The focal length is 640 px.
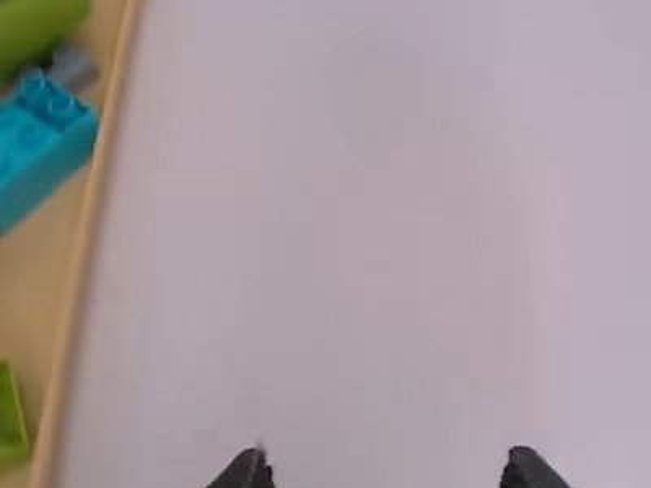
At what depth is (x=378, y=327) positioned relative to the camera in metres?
0.219

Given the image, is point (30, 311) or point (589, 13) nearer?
point (30, 311)

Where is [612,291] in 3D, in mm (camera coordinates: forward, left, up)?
(220, -103, -17)

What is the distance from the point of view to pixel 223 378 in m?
0.214

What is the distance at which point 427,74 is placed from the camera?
10.82 inches

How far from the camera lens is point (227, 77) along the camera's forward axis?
0.918 feet

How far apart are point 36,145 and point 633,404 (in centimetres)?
22.8

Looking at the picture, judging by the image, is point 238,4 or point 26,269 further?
point 238,4

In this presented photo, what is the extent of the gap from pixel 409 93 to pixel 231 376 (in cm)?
13.9

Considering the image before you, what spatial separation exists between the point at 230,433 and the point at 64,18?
17.5cm

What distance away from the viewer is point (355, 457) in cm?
19.8

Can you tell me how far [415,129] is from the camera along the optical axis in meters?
0.260

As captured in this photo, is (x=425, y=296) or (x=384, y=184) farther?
(x=384, y=184)

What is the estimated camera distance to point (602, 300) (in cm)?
21.8

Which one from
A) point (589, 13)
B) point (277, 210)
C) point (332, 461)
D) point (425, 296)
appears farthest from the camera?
point (589, 13)

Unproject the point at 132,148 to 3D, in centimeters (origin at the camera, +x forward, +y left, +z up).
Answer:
(26.4, 7.7, 3.8)

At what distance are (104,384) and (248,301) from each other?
0.054 meters

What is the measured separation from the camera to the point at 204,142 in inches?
10.35

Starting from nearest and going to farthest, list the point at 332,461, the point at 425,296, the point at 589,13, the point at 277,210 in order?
the point at 332,461
the point at 425,296
the point at 277,210
the point at 589,13

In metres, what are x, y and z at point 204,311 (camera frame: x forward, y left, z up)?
(0.226, 0.042, -0.024)

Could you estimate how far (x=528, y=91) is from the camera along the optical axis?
0.267 m

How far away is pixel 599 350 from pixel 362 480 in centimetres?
9.1

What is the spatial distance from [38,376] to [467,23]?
8.97 inches
